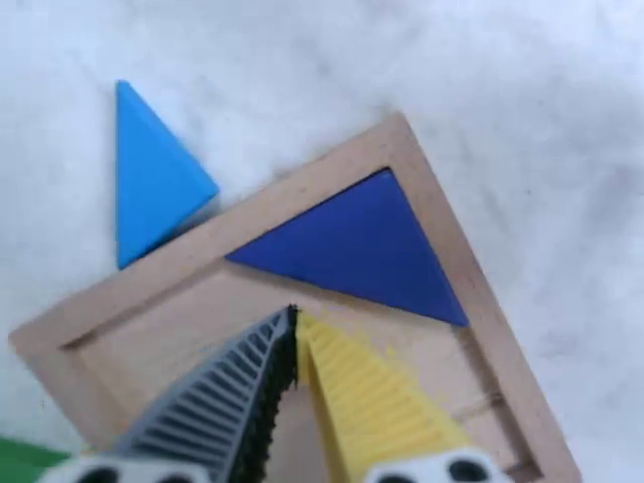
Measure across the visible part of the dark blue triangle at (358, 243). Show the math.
Real size ≈ 3.3 cm
Opposite edges: (345, 293), (379, 170)
Apparent size = sqrt((379 - 345)^2 + (293 - 170)^2) = 128 px
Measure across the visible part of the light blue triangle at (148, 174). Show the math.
Real size ≈ 2.2 cm
Opposite edges: (115, 174), (206, 174)
Apparent size = 206 - 115 = 91 px
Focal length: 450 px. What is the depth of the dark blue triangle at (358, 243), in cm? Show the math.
Distance = focal length * real size / apparent size = 450 * 3.3 / 128 = 11.6 cm
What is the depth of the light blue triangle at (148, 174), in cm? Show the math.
Distance = focal length * real size / apparent size = 450 * 2.2 / 91 = 10.9 cm
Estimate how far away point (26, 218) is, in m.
0.12
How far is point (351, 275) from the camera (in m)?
0.12
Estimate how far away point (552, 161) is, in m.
0.12
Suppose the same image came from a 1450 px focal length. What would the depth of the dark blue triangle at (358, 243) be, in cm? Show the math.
Distance = focal length * real size / apparent size = 1450 * 3.3 / 128 = 37.4 cm
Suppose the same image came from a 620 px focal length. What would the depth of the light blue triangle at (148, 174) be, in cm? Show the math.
Distance = focal length * real size / apparent size = 620 * 2.2 / 91 = 15.0 cm
